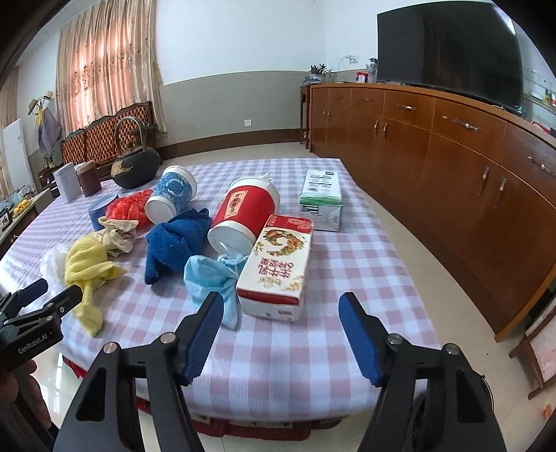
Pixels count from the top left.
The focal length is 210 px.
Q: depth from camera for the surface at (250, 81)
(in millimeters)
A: 1956
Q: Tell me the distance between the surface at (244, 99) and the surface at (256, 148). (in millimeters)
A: 645
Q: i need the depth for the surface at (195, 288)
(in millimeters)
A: 160
